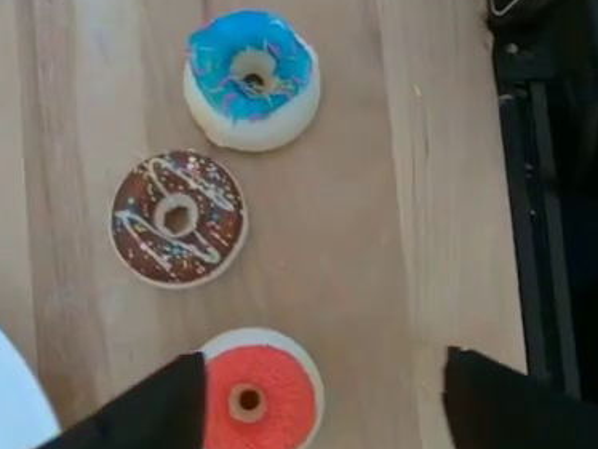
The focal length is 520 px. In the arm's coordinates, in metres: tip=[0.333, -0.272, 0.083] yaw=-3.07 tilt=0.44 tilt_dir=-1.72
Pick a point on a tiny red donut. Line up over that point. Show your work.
Tiny red donut: pixel (258, 403)
Where the gripper would land: (282, 343)
Offset right in the picture ≈ -0.008 m
Offset up in the picture ≈ -0.019 m
Picture right, in the arm's axes = (cos(yaw), sin(yaw)) = (cos(-3.07), sin(-3.07)) = (-0.997, -0.072)
Picture up, in the arm's axes = (-sin(yaw), cos(yaw)) = (0.072, -0.997)
Move = offset right × picture right + offset up × picture up = -0.008 × (-0.997, -0.072) + (-0.019) × (0.072, -0.997) = (0.007, 0.020) m
Target = tip + move = (0.333, -0.272) + (0.007, 0.020) = (0.340, -0.252) m
Distance to move = √(0.007² + 0.020²) = 0.021 m
Already lined up (within 0.02 m)? 0.021 ≥ 0.02, so no
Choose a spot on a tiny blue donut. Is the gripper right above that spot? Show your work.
Tiny blue donut: pixel (253, 79)
Where the gripper would land: (282, 343)
Offset right in the picture ≈ -0.010 m
Offset up in the picture ≈ 0.094 m
Picture right, in the arm's axes = (cos(yaw), sin(yaw)) = (cos(-3.07), sin(-3.07)) = (-0.997, -0.072)
Picture up, in the arm's axes = (-sin(yaw), cos(yaw)) = (0.072, -0.997)
Move = offset right × picture right + offset up × picture up = -0.010 × (-0.997, -0.072) + 0.094 × (0.072, -0.997) = (0.017, -0.093) m
Target = tip + move = (0.333, -0.272) + (0.017, -0.093) = (0.350, -0.365) m
Distance to move = √(0.017² + (-0.093)²) = 0.095 m
Lined up (within 0.02 m)? 0.095 ≥ 0.02, so no
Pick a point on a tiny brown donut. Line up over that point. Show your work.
Tiny brown donut: pixel (178, 219)
Where the gripper would land: (282, 343)
Offset right in the picture ≈ -0.037 m
Offset up in the picture ≈ 0.044 m
Picture right, in the arm's axes = (cos(yaw), sin(yaw)) = (cos(-3.07), sin(-3.07)) = (-0.997, -0.072)
Picture up, in the arm's axes = (-sin(yaw), cos(yaw)) = (0.072, -0.997)
Move = offset right × picture right + offset up × picture up = -0.037 × (-0.997, -0.072) + 0.044 × (0.072, -0.997) = (0.040, -0.041) m
Target = tip + move = (0.333, -0.272) + (0.040, -0.041) = (0.373, -0.313) m
Distance to move = √(0.040² + (-0.041)²) = 0.057 m
Already lined up (within 0.02 m)? 0.057 ≥ 0.02, so no
